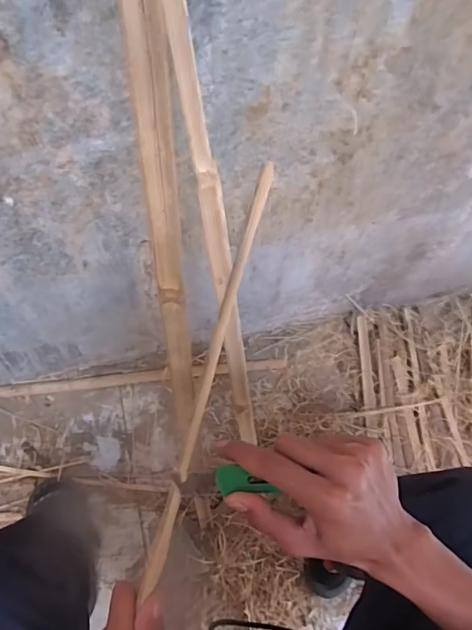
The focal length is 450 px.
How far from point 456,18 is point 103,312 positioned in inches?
28.56

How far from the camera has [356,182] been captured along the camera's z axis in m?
0.830

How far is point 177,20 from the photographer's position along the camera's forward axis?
19.03 inches

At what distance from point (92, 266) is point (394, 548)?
2.223 feet

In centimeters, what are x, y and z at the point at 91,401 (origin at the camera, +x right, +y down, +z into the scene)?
(-34.4, 21.1, 103.8)

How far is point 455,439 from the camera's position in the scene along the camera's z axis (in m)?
0.982

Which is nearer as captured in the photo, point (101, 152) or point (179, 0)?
point (179, 0)

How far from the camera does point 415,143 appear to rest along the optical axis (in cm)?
81.0

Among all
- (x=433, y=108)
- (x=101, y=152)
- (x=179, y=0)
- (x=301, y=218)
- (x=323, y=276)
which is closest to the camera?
(x=179, y=0)

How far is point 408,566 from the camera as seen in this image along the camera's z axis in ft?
1.058

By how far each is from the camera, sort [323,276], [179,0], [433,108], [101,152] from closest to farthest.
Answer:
[179,0], [101,152], [433,108], [323,276]

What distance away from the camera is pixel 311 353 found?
112.5 centimetres

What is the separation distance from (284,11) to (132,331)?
26.04 inches

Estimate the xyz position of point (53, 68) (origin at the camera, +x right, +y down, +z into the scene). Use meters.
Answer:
(-0.214, -0.276, 0.558)

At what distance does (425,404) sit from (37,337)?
86.2 cm

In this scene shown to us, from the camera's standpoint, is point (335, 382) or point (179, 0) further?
point (335, 382)

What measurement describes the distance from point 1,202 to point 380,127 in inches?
22.65

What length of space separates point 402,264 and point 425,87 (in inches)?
16.81

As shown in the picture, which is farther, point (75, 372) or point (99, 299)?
point (75, 372)

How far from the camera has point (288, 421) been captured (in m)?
1.015

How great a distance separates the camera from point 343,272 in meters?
1.039

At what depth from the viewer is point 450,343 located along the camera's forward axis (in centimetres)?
110.2

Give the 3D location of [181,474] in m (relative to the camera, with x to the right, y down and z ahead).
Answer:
(-0.038, 0.110, 0.295)
